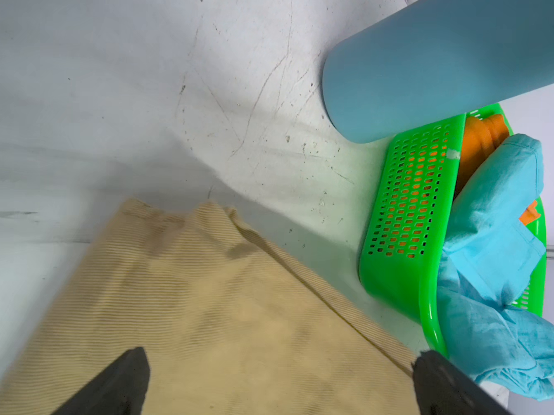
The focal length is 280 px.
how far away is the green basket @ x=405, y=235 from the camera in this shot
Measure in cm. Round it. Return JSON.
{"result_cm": 26}
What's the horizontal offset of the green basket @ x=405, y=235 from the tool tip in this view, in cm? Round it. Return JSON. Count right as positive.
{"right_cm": 11}
